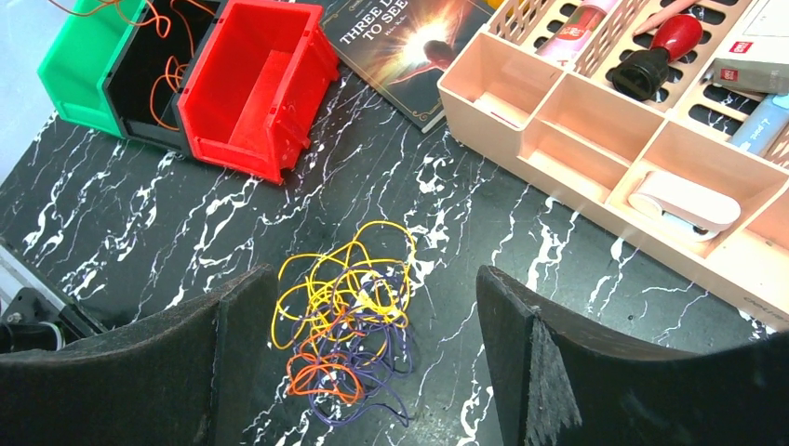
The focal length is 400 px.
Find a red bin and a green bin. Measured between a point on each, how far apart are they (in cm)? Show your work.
Red bin: at (264, 70), depth ≈ 50.1 cm
Green bin: at (74, 67), depth ≈ 52.5 cm
Gap in the image plane ≈ 25.9 cm
Depth gap = 52.5 − 50.1 = 2.4 cm
Straight-line distance = √(gap in the image plane² + depth gap²) = √(25.9² + 2.4²) = 26.0 cm
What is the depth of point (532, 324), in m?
0.092
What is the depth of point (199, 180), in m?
0.488
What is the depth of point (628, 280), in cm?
34.0
